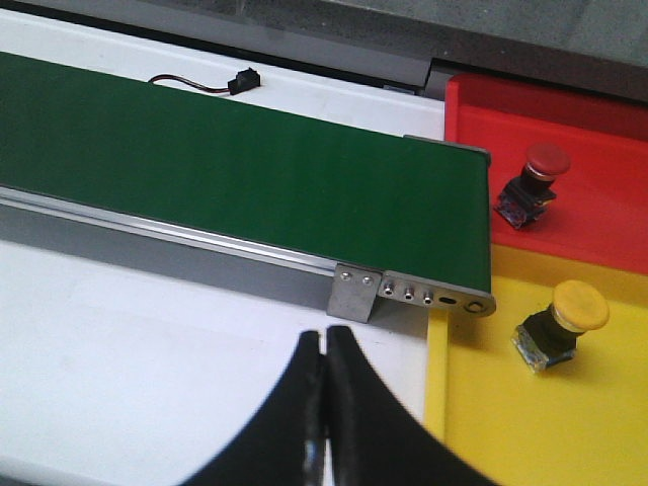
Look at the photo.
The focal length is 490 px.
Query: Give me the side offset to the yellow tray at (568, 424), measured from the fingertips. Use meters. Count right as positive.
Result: +0.174
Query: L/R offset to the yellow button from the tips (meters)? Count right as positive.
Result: +0.174
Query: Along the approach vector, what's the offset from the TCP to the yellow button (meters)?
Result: 0.196
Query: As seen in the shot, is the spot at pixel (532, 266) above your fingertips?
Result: yes
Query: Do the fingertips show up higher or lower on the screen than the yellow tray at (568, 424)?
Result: higher
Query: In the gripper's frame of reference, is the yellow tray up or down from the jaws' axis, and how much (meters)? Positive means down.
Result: +0.183
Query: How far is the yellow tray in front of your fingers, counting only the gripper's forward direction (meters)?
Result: 0.185
